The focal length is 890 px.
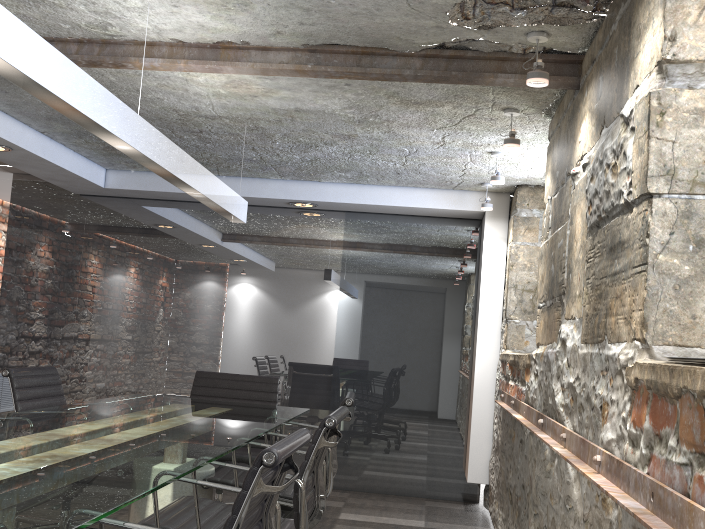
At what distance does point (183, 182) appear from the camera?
345cm

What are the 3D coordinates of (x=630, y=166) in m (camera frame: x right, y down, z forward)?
(0.67, -0.24, 2.17)

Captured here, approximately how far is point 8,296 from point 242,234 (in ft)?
6.13

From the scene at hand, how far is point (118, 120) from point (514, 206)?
11.6 feet

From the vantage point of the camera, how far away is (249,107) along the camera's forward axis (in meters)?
4.29

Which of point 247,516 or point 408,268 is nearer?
point 247,516

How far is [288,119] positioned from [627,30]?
233 centimetres

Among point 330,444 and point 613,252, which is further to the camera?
point 330,444

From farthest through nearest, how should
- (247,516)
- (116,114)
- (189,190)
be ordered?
(189,190) > (116,114) > (247,516)

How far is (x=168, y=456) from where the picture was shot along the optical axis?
241 cm

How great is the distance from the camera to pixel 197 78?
3859mm

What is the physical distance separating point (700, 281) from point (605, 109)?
0.83 m

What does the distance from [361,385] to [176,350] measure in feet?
4.60

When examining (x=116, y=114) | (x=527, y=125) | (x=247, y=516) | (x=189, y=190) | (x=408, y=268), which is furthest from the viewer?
(x=408, y=268)

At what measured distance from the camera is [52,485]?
1.86 metres

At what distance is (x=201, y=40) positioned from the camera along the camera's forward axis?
132 inches

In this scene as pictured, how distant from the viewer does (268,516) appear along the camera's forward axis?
7.18ft

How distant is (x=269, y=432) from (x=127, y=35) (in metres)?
1.63

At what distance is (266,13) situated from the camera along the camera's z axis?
119 inches

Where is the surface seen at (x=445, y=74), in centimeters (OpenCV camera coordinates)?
(34, -70, 328)

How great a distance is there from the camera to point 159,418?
3394mm

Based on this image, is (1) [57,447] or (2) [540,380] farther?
(2) [540,380]

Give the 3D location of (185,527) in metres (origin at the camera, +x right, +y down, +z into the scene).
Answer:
(-0.51, 0.80, 2.67)
